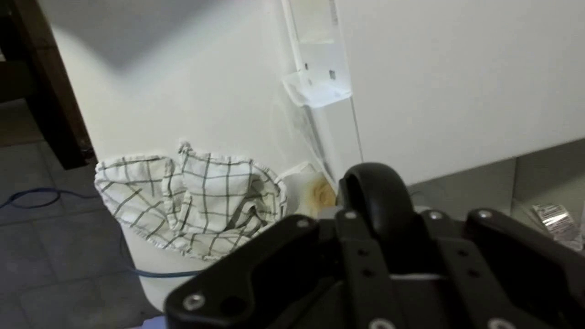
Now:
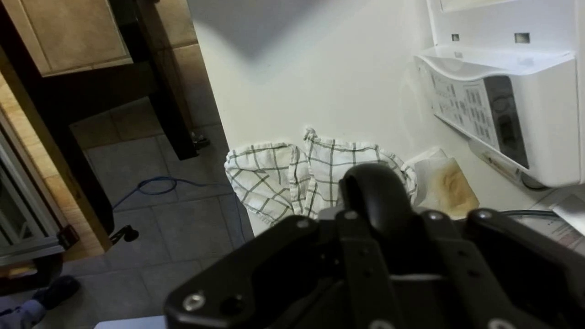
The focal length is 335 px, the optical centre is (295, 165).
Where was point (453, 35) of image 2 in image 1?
[305, 64]
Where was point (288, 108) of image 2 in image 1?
[161, 121]
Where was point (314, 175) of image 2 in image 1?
[188, 188]
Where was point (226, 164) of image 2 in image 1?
[96, 176]
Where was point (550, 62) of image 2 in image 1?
[336, 98]
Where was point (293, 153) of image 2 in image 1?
[166, 166]
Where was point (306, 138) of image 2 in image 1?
[181, 151]
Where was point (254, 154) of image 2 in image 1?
[125, 166]
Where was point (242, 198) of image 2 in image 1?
[114, 211]
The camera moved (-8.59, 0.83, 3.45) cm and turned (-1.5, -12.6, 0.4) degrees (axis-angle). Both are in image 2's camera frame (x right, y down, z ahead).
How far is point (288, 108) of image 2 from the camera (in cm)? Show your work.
In image 1: (161, 121)
Lens distortion: small
Without the rotation = (161, 121) rotated by (1.5, 12.6, -0.4) degrees = (240, 116)
Disparity in x = 240 - 288 = -48 px
Pixels from centre = 240 - 295 = -55 px
Depth = (focal length · move right - pixels from centre · move ahead) / disparity = (335 · (-8.59) - (-55) · 3.45) / (-48) = (-2877.65 - (-189.75)) / (-48) = -2687.9 / (-48) = 56.0 cm
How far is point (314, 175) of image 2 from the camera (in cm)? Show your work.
In image 1: (188, 188)
Lens distortion: small
Without the rotation = (188, 188) rotated by (1.5, 12.6, -0.4) degrees = (265, 179)
Disparity in x = 265 - 314 = -49 px
Pixels from centre = 265 - 295 = -30 px
Depth = (focal length · move right - pixels from centre · move ahead) / disparity = (335 · (-8.59) - (-30) · 3.45) / (-49) = (-2877.65 - (-103.5)) / (-49) = -2774.15 / (-49) = 56.6 cm
